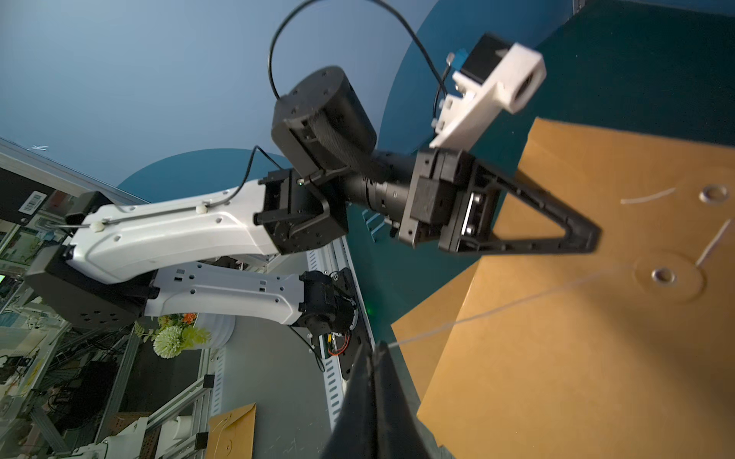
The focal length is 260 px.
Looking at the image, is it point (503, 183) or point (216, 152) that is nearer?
point (503, 183)

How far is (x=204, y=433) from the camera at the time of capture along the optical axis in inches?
24.73

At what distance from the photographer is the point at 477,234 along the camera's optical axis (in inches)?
7.04

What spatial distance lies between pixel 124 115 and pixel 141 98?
4.7 cm

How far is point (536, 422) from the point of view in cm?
16.0

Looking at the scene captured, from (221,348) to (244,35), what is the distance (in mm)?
759

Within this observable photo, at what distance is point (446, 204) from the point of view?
17.6cm

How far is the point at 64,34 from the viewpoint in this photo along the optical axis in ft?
1.293

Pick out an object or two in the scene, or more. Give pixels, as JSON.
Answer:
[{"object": "string", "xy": [517, 302]}]

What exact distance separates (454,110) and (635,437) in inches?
8.15

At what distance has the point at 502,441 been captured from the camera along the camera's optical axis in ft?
0.561

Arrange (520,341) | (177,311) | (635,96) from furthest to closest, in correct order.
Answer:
(635,96)
(177,311)
(520,341)

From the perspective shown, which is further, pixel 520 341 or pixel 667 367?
pixel 520 341

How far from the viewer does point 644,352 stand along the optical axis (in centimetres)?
13.3

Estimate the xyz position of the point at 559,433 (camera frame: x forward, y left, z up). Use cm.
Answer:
(15.3, -11.3, -12.1)

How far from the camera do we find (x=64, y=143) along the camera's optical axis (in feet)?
1.565

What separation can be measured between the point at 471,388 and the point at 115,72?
25.90 inches

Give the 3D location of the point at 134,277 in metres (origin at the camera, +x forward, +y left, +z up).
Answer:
(0.302, 0.273, -0.070)
